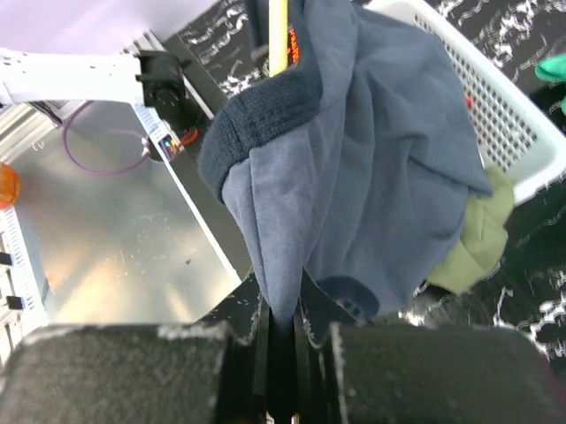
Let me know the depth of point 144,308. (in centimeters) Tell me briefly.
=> The camera is separated from point 144,308 by 56.8 cm.
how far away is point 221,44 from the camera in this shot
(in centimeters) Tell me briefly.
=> The depth of point 221,44 is 72.1 cm.
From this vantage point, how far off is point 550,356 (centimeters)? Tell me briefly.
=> The z-distance from the camera to point 550,356 is 3.2 cm.
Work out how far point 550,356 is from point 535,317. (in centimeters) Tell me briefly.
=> Measured point to point, point 550,356 and point 535,317 are 48.6 cm apart.
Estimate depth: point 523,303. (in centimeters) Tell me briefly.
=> From the lens, point 523,303 is about 42.3 cm away.
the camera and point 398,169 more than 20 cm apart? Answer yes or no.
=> yes
